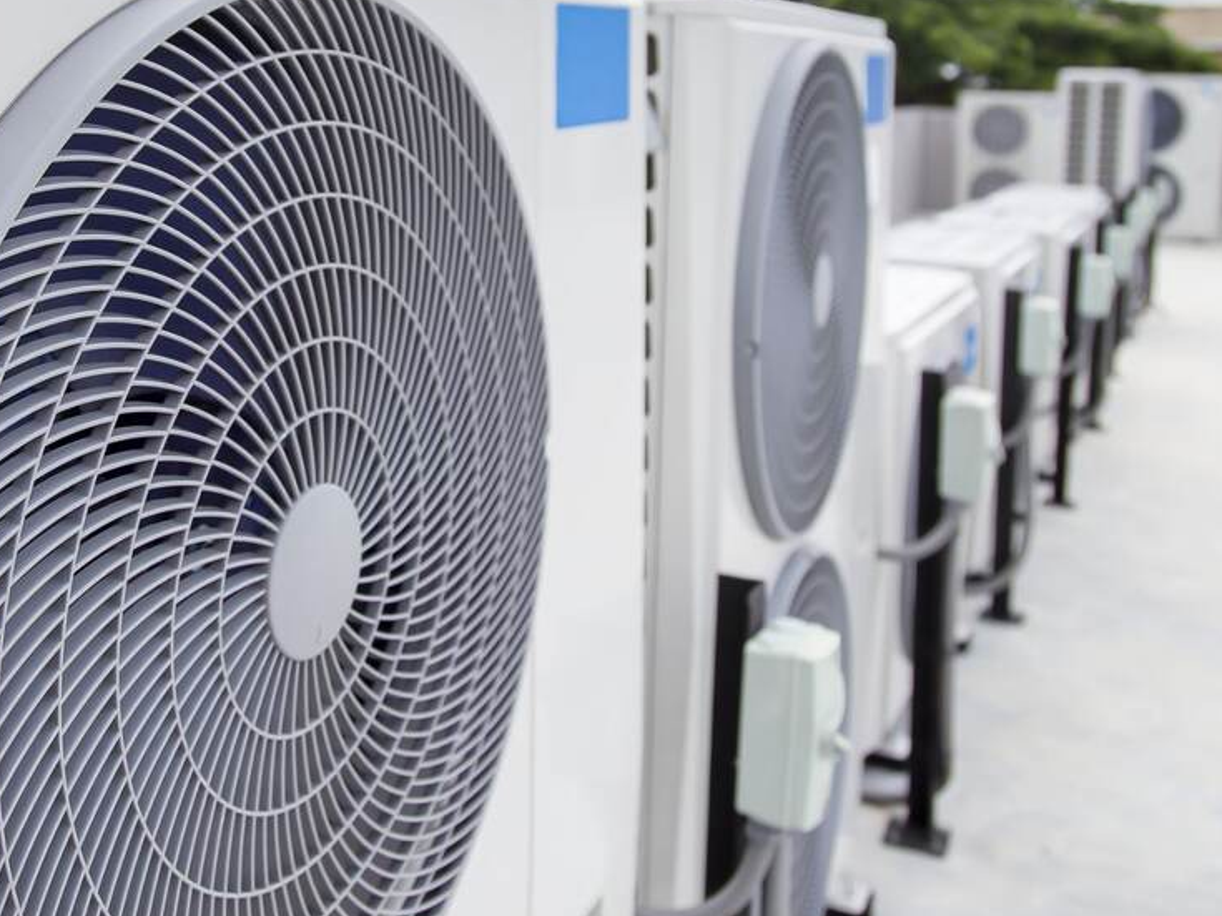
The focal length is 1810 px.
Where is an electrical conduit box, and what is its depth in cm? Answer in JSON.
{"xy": [790, 725], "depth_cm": 173.0}
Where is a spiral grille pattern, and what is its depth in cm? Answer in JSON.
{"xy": [800, 288], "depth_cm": 189.9}
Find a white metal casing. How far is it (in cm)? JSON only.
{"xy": [891, 449], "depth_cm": 273.4}
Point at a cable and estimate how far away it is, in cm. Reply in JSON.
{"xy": [724, 896], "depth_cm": 170.8}
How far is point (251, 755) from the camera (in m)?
1.026
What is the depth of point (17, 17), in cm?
91.8
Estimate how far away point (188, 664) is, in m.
0.985
